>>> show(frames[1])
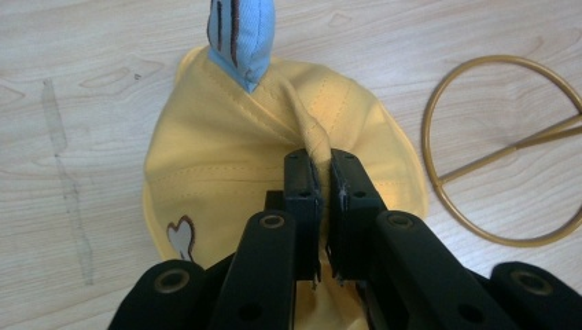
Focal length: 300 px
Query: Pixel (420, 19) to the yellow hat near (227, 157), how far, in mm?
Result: Around 223 mm, point to point.
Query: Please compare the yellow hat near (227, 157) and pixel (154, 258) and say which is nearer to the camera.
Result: Going with the yellow hat near (227, 157).
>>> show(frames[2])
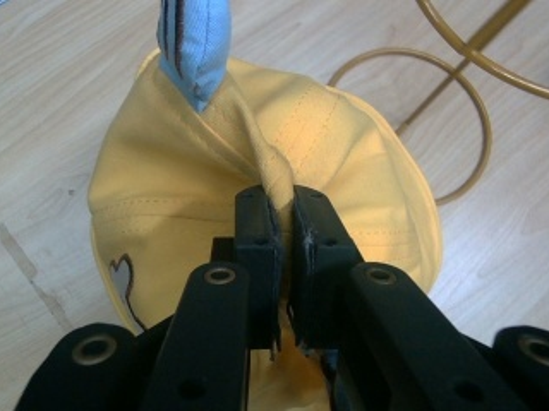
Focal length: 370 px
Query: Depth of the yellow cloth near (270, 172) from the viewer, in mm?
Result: I'd estimate 109 mm.
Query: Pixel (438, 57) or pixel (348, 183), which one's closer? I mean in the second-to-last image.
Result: Closer: pixel (348, 183)
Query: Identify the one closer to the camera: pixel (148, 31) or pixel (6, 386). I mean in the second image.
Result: Pixel (6, 386) is in front.
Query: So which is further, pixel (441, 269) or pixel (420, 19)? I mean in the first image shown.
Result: Pixel (420, 19) is deeper.
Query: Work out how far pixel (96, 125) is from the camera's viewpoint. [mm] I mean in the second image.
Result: Pixel (96, 125) sits about 321 mm away.
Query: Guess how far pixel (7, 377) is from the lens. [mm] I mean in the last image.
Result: Looks like 266 mm.
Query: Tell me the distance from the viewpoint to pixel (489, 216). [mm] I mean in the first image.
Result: Estimated at 237 mm.
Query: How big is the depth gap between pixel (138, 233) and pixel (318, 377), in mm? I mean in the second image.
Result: Pixel (138, 233) is farther by 36 mm.
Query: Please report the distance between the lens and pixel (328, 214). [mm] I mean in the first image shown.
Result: I'd say 95 mm.
